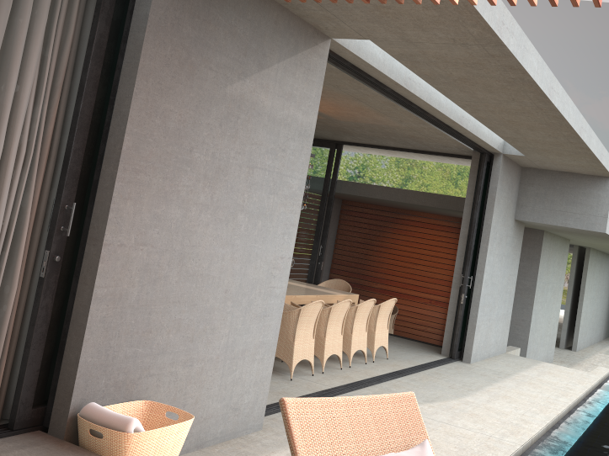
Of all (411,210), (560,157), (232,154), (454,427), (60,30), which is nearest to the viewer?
(60,30)

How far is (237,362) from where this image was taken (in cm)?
572

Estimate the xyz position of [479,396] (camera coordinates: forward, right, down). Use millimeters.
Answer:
(9108, 2104, 2012)

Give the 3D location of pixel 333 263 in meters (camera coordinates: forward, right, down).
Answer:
(17.75, 0.68, 0.83)

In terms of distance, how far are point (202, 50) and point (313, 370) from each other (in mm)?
4999

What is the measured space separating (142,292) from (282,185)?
164 centimetres

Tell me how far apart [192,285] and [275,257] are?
1045mm

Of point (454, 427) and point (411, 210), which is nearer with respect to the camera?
point (454, 427)

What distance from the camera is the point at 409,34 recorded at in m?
5.63

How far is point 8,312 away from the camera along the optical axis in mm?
4225

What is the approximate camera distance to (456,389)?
9.34 m

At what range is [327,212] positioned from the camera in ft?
45.3

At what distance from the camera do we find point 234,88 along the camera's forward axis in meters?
5.10

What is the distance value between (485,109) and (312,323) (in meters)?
3.06

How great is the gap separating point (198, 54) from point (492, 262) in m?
8.21

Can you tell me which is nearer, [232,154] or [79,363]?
[79,363]

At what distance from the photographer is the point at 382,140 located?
494 inches

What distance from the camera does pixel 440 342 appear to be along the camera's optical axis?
16.4 m

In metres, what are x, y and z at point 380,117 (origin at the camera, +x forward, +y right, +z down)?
(10.01, 1.03, -1.51)

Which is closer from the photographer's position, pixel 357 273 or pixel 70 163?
pixel 70 163

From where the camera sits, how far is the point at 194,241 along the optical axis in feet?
16.4

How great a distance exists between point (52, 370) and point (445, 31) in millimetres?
3491

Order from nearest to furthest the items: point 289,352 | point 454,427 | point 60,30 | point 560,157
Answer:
point 60,30
point 454,427
point 289,352
point 560,157
